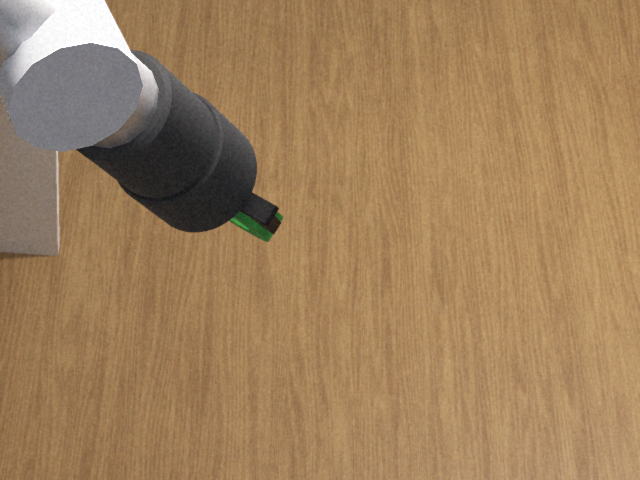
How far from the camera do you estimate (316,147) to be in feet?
8.262

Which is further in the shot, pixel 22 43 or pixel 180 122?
pixel 180 122

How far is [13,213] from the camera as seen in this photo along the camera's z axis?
2.240m

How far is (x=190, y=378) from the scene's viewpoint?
2.168 meters

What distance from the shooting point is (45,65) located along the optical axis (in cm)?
82.6

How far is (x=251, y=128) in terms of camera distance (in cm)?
253.4

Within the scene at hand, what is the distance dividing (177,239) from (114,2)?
0.565 meters

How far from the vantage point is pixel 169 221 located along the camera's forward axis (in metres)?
1.020

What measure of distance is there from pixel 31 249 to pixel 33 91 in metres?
1.482

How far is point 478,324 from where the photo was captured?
2.291 metres

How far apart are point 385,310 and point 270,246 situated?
0.654 feet

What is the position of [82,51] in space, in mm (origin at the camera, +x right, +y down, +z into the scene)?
(-122, -97, 829)

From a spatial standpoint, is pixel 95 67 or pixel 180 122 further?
pixel 180 122

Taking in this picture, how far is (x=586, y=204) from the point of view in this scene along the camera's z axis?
8.172ft

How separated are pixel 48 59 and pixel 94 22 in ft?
0.120

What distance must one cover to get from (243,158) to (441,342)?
1.282 m

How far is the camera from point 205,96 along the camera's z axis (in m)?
2.576

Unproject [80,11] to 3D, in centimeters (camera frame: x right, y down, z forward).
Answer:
(-12.5, -12.0, 84.6)

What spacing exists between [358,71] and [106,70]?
6.016 feet

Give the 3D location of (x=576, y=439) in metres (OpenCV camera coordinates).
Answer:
(0.343, 0.267, 2.163)
